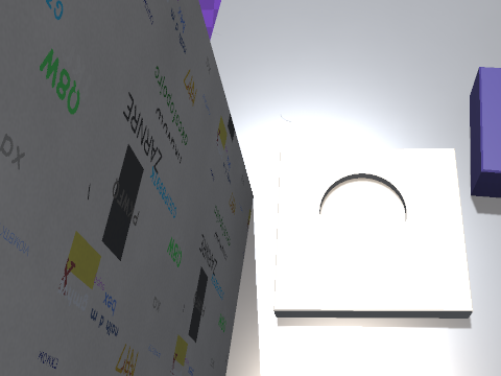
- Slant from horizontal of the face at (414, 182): 0°
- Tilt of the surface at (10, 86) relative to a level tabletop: 90°
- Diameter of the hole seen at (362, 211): 41 mm
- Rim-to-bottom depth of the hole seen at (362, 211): 5 mm
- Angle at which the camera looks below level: 62°
